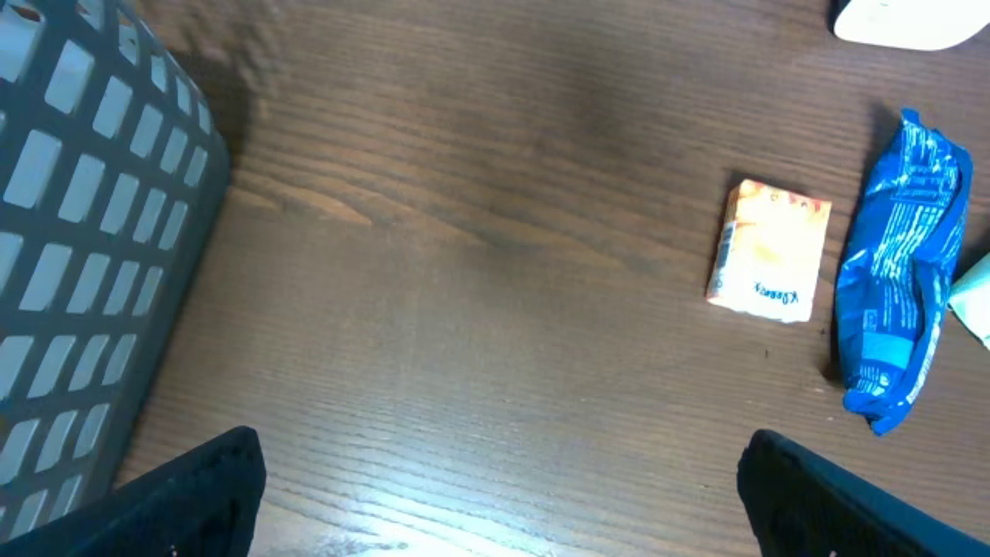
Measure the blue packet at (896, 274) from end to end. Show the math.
Real size ≈ 17.3 cm
Opposite edges: (863, 415), (930, 130)
Size in the image = √((930 - 863)² + (415 - 130)²) = 293 px
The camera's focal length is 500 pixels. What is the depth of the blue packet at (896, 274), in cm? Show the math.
Depth = focal length · real size / size in the image = 500 · 17.3 / 293 = 29.5 cm
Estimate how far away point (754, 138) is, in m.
0.332
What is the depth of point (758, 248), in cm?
29.3
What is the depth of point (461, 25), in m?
0.345
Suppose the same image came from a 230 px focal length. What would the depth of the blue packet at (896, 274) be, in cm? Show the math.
Depth = focal length · real size / size in the image = 230 · 17.3 / 293 = 13.6 cm
